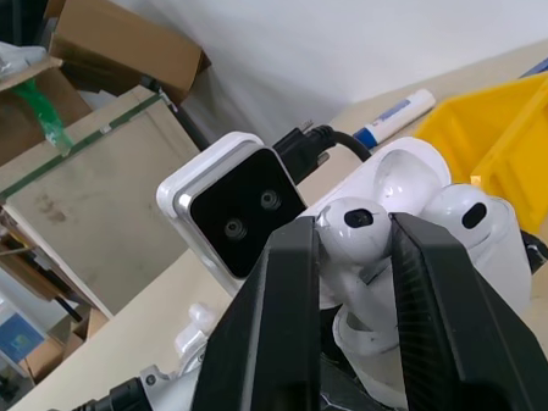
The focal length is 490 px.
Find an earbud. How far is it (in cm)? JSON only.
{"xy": [458, 207], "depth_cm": 12.0}
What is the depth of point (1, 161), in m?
1.00
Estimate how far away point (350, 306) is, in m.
0.10
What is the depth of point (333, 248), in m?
0.10
